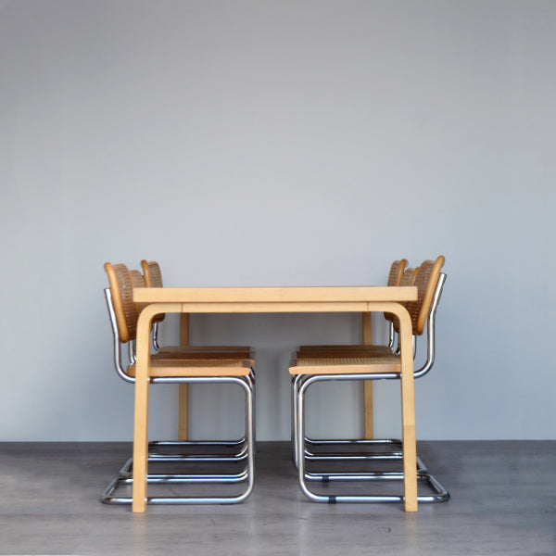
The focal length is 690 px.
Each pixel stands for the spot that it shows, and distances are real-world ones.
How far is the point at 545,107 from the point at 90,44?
6.67ft

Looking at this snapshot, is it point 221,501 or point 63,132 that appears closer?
point 221,501

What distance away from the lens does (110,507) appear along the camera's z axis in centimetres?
213

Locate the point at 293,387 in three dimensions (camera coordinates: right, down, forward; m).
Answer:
(0.05, 0.37, 2.30)

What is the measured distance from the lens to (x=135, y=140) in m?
3.06

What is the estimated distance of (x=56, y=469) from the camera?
8.56 ft

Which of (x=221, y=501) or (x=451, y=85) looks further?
(x=451, y=85)

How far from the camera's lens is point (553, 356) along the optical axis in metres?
3.02

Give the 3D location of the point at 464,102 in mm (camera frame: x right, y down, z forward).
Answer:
(823, -774, 3037)

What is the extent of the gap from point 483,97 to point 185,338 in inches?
66.2

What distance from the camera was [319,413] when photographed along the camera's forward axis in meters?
3.05

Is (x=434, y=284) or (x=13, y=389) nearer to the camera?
(x=434, y=284)

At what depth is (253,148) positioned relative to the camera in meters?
3.04

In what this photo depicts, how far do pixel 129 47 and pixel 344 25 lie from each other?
3.14 feet

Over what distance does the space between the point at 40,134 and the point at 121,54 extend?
51cm

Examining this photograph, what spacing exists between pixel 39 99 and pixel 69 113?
0.50 feet

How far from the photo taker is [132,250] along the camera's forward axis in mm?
3047

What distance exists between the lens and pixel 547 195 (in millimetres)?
3021

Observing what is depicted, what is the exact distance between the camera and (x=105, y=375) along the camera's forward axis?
307cm

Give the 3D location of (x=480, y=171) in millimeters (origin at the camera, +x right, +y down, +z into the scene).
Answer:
(891, -467, 3031)

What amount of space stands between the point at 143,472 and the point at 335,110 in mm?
1764
